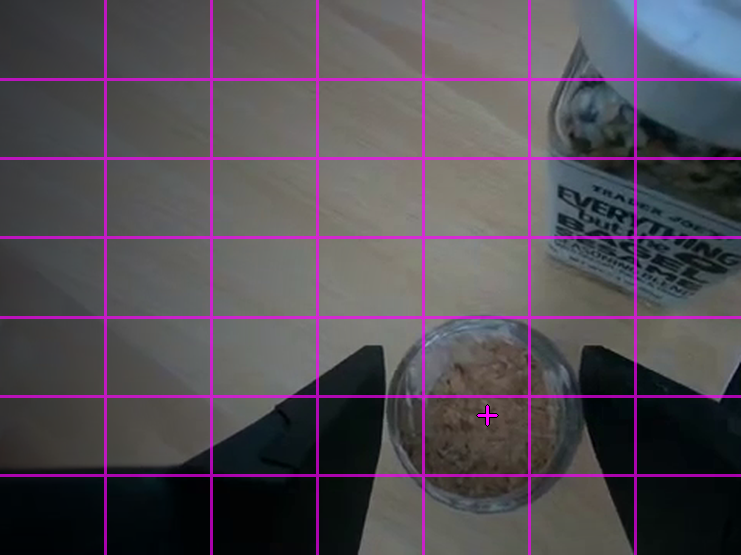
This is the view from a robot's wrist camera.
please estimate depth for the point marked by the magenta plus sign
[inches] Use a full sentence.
Relative to the camera, the point marked by the magenta plus sign sits at a depth of 3.7 inches.
